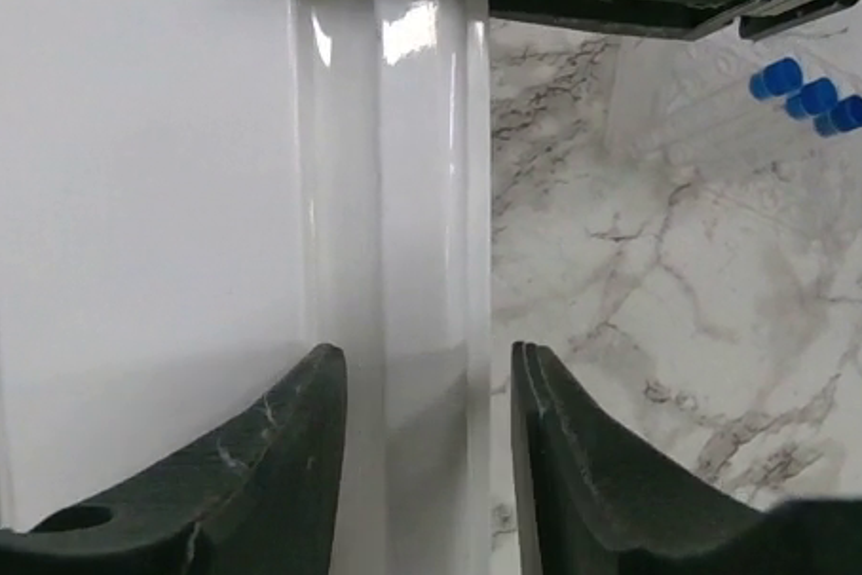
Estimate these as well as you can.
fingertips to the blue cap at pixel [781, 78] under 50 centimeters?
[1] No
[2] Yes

2

